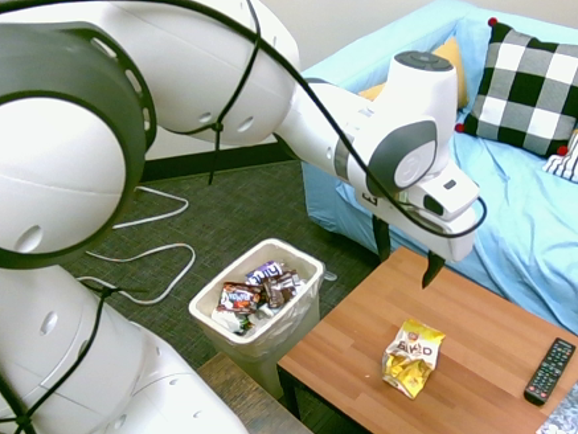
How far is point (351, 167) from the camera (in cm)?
56.2
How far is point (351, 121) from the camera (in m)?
0.555
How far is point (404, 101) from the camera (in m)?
0.553
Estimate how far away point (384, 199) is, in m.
0.746
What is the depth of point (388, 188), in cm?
56.7
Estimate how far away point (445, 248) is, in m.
0.704
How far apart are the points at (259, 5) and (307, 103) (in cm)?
23.4
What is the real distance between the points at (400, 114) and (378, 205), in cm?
22.5
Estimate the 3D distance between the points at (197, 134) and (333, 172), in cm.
24.3
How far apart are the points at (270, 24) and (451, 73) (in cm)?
29.1
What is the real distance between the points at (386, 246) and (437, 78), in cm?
31.7
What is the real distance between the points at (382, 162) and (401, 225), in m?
0.215
